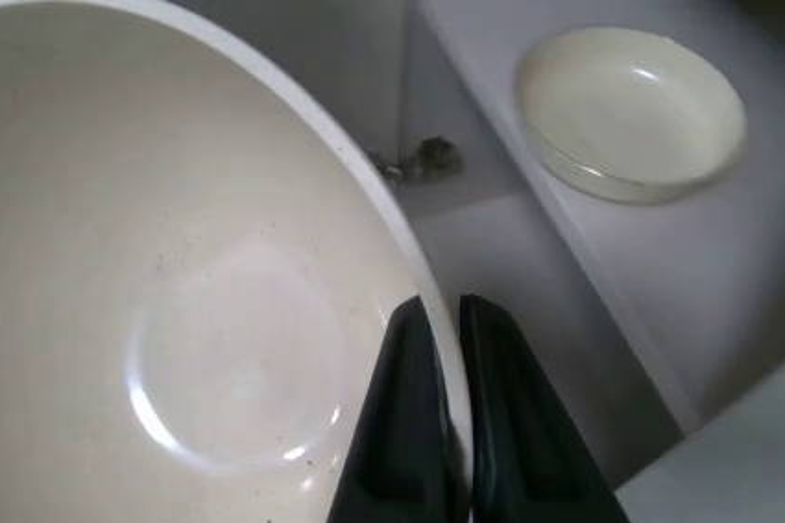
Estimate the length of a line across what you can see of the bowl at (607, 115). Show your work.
Real size ≈ 13.6 cm
Opposite edges: (521, 115), (743, 115)
Size in pixels = 743 - 521 = 222 px
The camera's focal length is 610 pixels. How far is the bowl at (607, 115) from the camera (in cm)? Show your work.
Distance from the camera = focal length × real size / size in pixels = 610 × 13.6 / 222 = 37.4 cm
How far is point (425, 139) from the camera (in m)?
0.574
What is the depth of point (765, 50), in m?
0.417
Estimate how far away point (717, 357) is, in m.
0.319
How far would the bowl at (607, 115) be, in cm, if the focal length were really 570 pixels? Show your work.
Distance from the camera = focal length × real size / size in pixels = 570 × 13.6 / 222 = 34.9 cm
